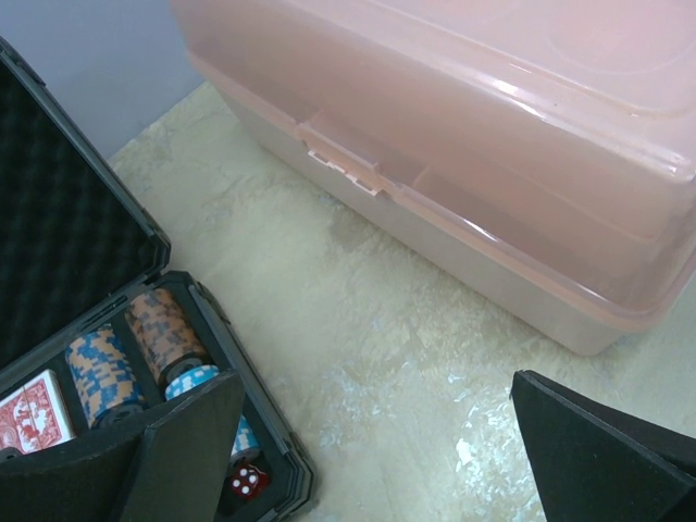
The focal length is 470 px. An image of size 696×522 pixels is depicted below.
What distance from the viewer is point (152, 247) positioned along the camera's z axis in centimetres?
40.4

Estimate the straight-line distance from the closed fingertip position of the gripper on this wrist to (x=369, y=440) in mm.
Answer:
220

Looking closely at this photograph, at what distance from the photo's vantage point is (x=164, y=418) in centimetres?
10.0

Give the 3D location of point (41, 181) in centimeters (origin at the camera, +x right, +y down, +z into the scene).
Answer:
(-23.4, -6.1, 37.9)

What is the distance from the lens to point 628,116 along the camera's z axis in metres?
0.17

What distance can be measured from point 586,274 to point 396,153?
0.14 metres

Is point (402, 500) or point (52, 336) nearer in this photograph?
point (402, 500)

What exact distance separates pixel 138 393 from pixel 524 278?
275mm

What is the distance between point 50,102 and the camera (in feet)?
1.20

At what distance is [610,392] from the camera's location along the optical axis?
32.0cm

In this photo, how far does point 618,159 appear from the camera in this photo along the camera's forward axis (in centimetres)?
18.0

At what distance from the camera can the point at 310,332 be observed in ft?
1.30

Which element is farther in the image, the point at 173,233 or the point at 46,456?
the point at 173,233

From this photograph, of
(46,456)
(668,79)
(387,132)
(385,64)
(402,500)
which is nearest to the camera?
(46,456)

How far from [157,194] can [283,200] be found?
0.15 m

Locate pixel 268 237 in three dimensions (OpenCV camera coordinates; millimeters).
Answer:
(-75, -22, 455)

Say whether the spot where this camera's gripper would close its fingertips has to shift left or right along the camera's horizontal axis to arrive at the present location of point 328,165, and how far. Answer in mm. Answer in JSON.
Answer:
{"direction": "left", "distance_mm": 22}

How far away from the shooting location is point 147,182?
0.53 metres

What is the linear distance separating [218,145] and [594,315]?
0.43 m

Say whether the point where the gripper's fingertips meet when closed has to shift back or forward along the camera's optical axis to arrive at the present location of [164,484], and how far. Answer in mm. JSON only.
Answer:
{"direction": "back", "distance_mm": 50}

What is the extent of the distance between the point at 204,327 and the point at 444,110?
237mm

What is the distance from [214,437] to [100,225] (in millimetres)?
328

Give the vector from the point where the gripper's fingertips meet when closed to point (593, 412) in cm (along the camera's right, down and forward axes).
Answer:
(4.4, -0.5, -4.9)

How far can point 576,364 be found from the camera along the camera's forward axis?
33.4 cm

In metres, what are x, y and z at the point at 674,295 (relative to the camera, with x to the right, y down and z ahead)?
(0.165, 0.017, 0.224)

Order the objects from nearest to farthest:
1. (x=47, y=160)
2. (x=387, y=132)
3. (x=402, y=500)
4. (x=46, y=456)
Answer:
(x=46, y=456) < (x=387, y=132) < (x=402, y=500) < (x=47, y=160)

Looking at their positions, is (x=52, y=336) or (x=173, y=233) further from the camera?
(x=173, y=233)
